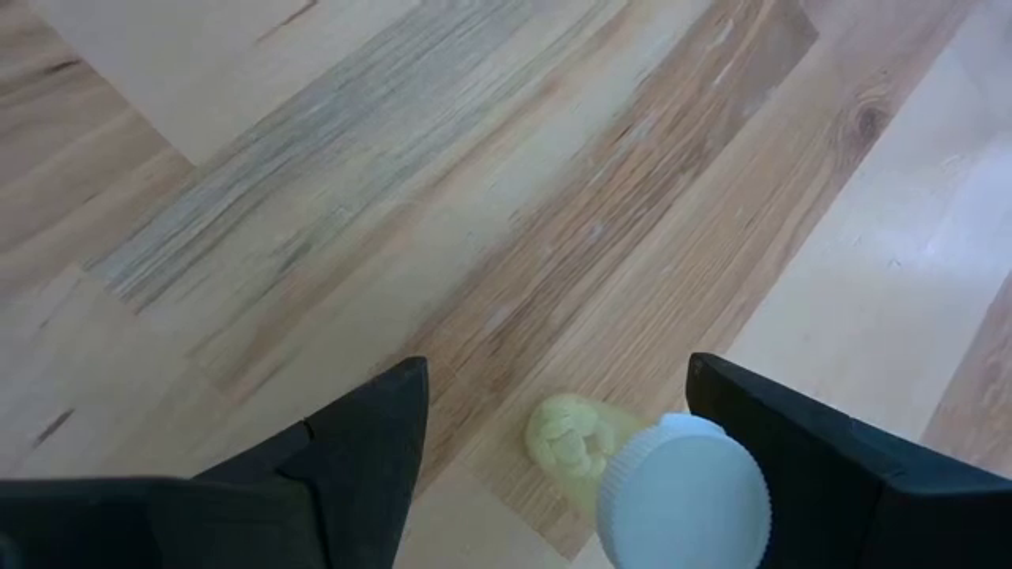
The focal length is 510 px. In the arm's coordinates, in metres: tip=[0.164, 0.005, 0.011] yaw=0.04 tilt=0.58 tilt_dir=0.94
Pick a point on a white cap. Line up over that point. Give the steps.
White cap: pixel (683, 503)
Where the gripper would land: (516, 371)
Error right in the picture ≈ -0.004 m
Error up in the picture ≈ -0.014 m
Picture right, in the arm's axes = (cos(yaw), sin(yaw)) = (cos(0.04), sin(0.04)) = (0.999, 0.040)
Picture up, in the arm's axes = (-sin(yaw), cos(yaw)) = (-0.040, 0.999)
Move = error right × picture right + error up × picture up = -0.004 × (0.999, 0.040) + (-0.014) × (-0.040, 0.999) = (-0.003, -0.014) m
New position = tip + move = (0.164, 0.005) + (-0.003, -0.014) = (0.161, -0.009) m
Distance to move = √((-0.003)² + (-0.014)²) = 0.014 m
Already lined up (within 0.02 m)? 0.014 < 0.02, so yes
